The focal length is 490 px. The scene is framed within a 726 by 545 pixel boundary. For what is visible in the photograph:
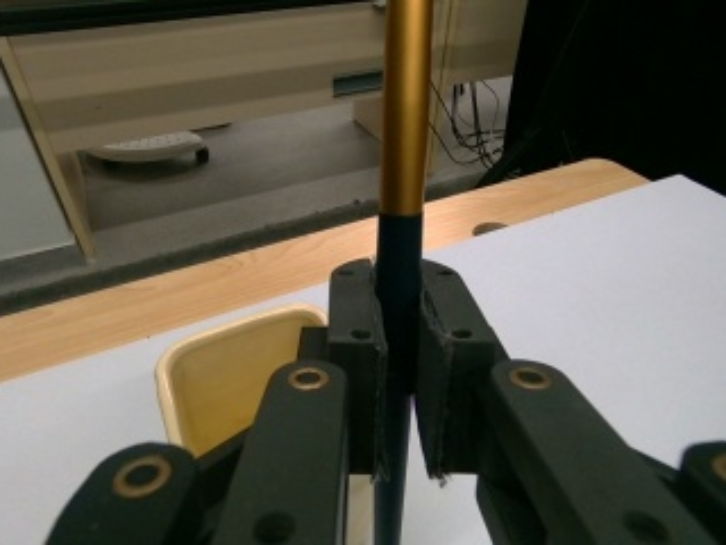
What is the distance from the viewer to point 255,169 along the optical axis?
177.7 cm

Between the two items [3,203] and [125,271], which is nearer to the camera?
[3,203]

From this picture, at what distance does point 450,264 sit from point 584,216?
0.170 metres

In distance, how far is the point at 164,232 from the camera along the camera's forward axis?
4.827 feet

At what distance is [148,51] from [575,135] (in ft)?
3.831

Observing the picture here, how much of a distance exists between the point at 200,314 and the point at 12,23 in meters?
0.678

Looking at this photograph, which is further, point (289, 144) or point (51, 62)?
point (289, 144)

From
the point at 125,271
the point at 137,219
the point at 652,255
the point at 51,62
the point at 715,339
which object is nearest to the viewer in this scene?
the point at 715,339

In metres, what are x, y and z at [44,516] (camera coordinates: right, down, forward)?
(-0.174, 0.133, 0.259)

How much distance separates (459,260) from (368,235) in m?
0.102

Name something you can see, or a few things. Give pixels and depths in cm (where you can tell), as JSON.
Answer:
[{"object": "pen", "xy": [404, 137]}, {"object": "cream cup", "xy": [223, 380], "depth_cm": 24.0}]

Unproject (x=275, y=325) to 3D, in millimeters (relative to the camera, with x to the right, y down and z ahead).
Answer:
(-42, 26, 236)

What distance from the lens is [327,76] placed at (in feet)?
4.662

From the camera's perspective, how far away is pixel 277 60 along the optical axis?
4.307 feet

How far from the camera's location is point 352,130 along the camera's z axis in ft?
6.752

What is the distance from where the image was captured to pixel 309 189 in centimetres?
168.2

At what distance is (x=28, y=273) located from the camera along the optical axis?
50.98 inches

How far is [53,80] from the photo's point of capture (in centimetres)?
108.2
